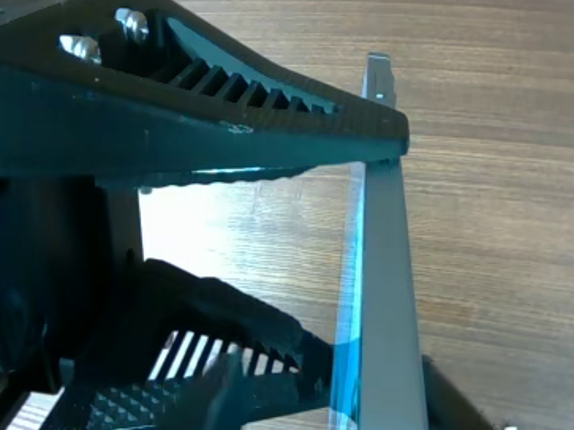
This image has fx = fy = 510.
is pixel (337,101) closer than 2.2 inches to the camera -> No
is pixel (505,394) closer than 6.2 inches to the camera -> No
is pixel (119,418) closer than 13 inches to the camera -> Yes
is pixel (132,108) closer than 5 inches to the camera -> Yes
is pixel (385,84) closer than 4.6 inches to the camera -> No
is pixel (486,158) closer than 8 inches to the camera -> No
